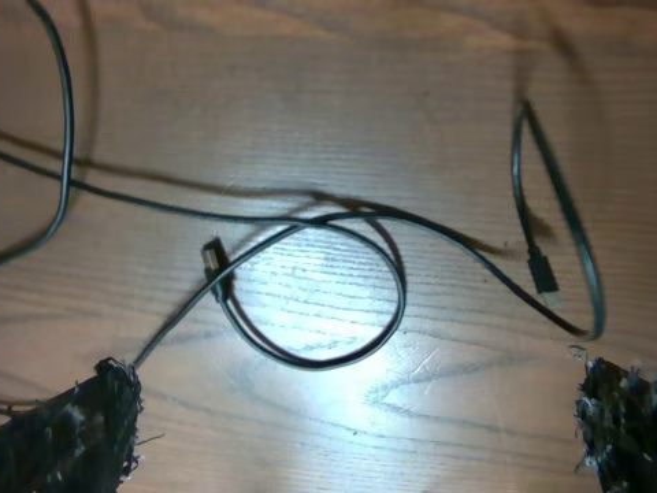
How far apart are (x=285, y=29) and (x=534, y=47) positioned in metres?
0.126

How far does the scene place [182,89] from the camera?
0.808 feet

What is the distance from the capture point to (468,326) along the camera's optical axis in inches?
10.89

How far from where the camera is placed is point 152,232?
280mm

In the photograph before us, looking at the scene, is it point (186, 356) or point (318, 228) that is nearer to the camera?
point (318, 228)

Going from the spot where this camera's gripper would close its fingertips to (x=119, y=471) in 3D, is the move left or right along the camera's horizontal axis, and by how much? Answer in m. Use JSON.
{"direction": "left", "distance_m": 0.047}

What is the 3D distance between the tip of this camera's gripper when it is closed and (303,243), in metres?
0.180

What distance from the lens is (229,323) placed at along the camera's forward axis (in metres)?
0.298

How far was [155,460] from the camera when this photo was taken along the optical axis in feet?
1.162

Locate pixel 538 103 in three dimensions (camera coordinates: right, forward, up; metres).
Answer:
(0.110, 0.225, 0.074)

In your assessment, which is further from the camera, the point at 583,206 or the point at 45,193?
the point at 45,193

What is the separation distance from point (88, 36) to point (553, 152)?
25.8cm

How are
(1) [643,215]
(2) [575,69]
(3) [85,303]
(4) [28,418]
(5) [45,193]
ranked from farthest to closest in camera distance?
(3) [85,303] > (5) [45,193] > (1) [643,215] > (2) [575,69] > (4) [28,418]

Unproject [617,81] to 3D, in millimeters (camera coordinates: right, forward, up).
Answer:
(147, 216, 84)

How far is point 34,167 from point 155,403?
0.180 m

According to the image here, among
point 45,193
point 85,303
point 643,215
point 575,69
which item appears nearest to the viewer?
point 575,69

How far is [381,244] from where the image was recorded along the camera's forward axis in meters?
0.264

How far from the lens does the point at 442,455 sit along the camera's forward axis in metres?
0.317

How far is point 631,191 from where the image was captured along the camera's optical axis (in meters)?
0.234

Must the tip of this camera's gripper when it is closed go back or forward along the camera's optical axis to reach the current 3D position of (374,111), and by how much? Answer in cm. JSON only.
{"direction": "forward", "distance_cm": 14.3}

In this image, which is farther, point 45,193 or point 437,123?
point 45,193

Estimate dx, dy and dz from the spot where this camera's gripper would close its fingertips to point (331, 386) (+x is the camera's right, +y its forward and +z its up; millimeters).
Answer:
(-1, 212, -62)

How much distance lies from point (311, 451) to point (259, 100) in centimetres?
24.9

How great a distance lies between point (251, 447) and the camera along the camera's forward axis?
13.23 inches

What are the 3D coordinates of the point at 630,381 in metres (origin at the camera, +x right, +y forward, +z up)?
(0.054, 0.076, -0.024)

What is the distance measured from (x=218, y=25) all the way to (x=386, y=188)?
0.123 meters
